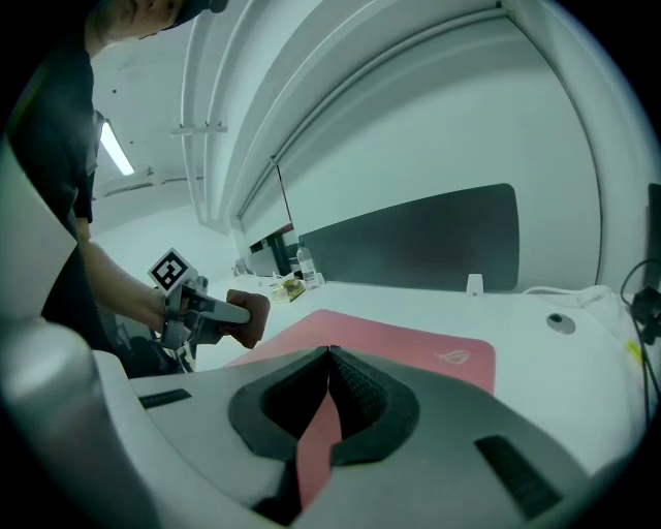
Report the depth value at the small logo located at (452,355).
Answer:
0.186 metres.
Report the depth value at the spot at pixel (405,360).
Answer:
0.216 metres.
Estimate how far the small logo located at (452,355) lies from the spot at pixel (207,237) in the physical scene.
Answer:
3.857 metres.
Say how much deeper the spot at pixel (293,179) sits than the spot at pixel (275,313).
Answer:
0.575 metres.
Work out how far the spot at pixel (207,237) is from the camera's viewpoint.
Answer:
2.762 metres.
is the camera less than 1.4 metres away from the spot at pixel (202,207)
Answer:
No.
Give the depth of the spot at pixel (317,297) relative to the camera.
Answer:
0.592 metres.
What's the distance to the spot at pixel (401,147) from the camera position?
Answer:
0.523 metres.
